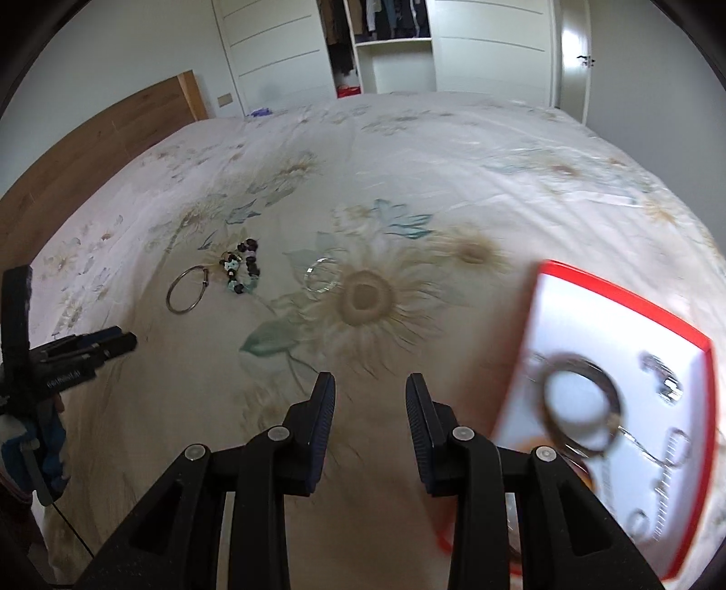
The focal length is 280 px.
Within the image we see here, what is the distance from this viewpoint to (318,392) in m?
0.101

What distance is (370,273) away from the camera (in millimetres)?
242

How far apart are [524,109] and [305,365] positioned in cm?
100.9

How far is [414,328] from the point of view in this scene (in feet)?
0.679

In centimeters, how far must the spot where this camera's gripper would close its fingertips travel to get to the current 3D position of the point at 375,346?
7.6

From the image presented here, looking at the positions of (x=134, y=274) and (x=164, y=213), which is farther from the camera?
(x=164, y=213)

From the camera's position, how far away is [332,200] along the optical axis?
311mm

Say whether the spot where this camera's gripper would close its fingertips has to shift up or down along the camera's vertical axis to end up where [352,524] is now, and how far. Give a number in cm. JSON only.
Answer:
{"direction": "down", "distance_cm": 9.1}

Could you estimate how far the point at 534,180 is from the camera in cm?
29.8

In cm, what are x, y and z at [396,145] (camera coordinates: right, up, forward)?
(4.6, 27.7, 41.6)

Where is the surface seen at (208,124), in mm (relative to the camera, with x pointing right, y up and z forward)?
(-801, 924, 993)

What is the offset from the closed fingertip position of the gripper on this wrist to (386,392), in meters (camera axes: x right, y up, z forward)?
(0.010, -0.019, 0.053)

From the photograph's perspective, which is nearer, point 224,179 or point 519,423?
point 519,423

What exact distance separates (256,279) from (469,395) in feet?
0.750

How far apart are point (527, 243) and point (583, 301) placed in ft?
0.268

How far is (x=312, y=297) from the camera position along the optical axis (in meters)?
0.245

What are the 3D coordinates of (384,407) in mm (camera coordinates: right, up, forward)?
(10, -64, 175)

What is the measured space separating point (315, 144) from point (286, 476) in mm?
583

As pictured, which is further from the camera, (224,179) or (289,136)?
(289,136)

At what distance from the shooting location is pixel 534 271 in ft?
0.707

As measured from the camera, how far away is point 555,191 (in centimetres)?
27.8

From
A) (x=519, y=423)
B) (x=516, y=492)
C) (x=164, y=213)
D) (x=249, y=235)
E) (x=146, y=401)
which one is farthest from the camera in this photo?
(x=164, y=213)

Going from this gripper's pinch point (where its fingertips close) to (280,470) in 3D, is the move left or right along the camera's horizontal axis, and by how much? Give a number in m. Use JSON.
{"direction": "left", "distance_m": 0.026}

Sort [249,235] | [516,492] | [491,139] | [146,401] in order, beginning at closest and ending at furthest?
[516,492], [146,401], [249,235], [491,139]

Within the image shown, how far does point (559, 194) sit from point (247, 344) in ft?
1.294

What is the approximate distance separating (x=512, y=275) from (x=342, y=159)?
0.323 meters

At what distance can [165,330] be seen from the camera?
0.257 m
